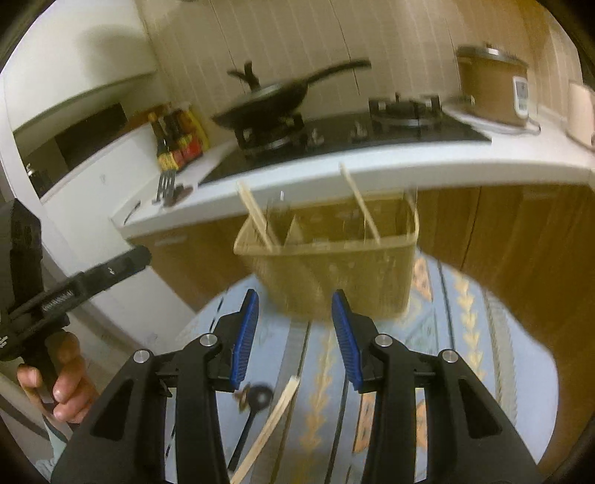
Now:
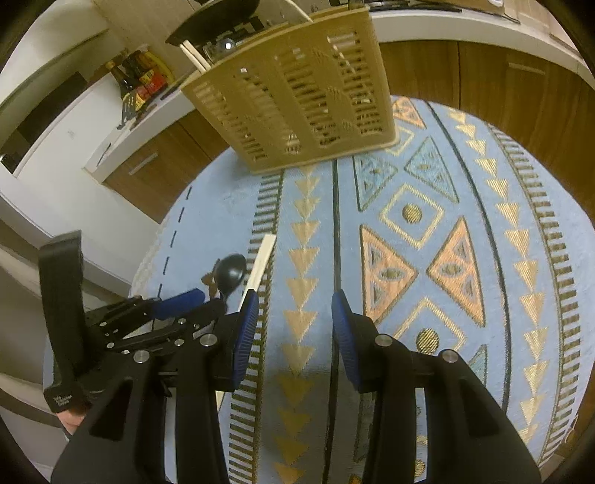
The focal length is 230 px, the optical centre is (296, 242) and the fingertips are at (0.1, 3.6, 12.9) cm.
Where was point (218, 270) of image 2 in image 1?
[249, 393]
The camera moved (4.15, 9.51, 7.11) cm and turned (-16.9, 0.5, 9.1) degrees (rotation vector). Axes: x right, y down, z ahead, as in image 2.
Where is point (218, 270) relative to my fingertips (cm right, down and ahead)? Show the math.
In image 1: (249, 393)
Lens distortion: large, but it has little effect on this depth
Without the rotation = (249, 393) rotated by (16.9, -0.5, -9.1) degrees = (270, 315)
Shift in x = 270 − 218 = 52 px
Pixels from centre = 270 − 296 = -26 px
Depth = (focal length × move right − pixels from centre × move ahead) / shift = (230 × 4.15 − (-26) × 7.11) / 52 = (954.5 − (-184.86)) / 52 = 1139.36 / 52 = 21.9 cm
Right of the camera ≈ -7.8 cm
Down from the camera ≈ 2.8 cm
From the fingertips = (right, down, depth) − fingertips = (-7.8, 2.8, 21.9) − (0.1, 3.6, 12.9) = (-7.9, -0.8, 9.0) cm
If I closed now, would that point be between the fingertips? no
